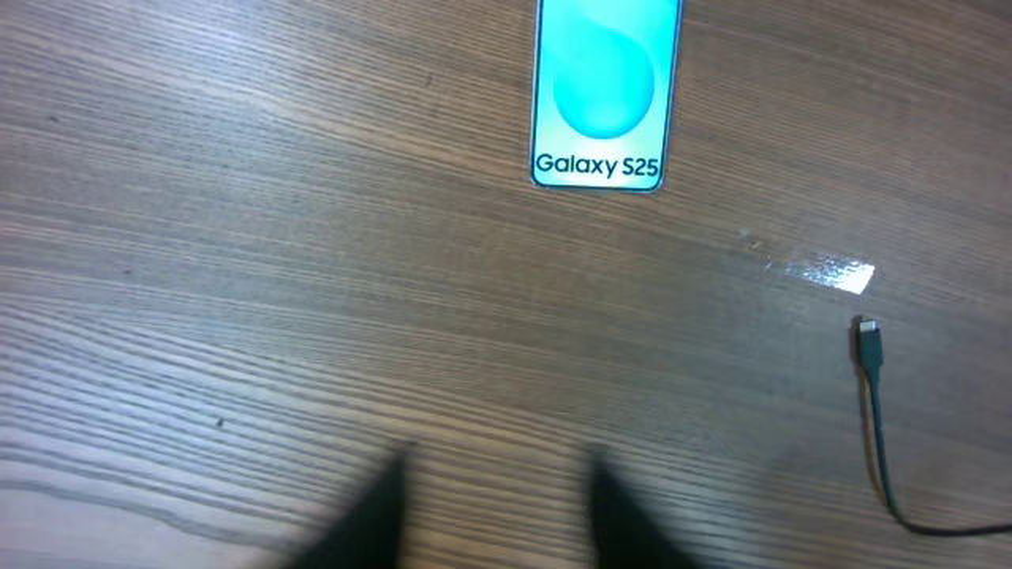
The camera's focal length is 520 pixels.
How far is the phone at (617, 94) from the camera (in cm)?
26.2
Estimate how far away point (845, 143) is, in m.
0.28
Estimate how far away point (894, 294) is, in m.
0.30
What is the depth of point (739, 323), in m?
0.30
